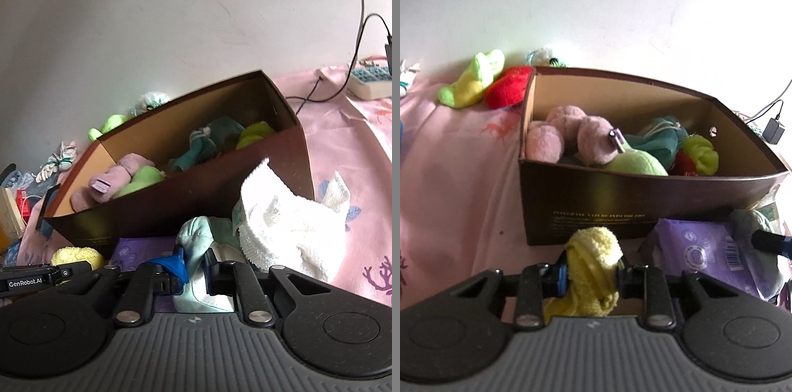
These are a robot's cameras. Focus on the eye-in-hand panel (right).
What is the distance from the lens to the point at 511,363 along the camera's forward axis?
0.04 m

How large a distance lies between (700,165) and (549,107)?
239mm

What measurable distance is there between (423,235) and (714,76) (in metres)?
0.79

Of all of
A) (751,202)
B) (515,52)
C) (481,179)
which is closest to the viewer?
(751,202)

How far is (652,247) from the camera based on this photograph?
0.19 meters

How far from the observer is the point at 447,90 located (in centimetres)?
35.1

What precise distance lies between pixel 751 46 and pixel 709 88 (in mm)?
229

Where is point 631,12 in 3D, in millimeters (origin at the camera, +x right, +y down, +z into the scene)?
(87, -451, 411)

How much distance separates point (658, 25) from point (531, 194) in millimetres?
562

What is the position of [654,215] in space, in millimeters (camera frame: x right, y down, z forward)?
(50, 17, 188)

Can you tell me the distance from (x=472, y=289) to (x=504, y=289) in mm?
15

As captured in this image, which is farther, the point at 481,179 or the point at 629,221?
the point at 481,179

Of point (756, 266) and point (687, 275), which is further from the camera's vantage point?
point (756, 266)

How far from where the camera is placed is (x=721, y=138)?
13.58 inches

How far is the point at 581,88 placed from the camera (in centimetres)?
29.9

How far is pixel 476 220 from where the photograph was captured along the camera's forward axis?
23.3cm

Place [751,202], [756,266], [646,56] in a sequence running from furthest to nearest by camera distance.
[646,56] → [751,202] → [756,266]

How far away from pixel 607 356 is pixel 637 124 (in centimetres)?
36.4

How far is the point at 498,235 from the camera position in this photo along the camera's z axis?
8.48 inches

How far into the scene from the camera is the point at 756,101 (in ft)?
2.05

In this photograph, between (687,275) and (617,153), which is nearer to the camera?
(687,275)

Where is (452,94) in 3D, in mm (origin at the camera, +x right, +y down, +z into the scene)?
(-291, -208, 354)

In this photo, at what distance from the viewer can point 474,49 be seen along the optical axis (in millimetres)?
418
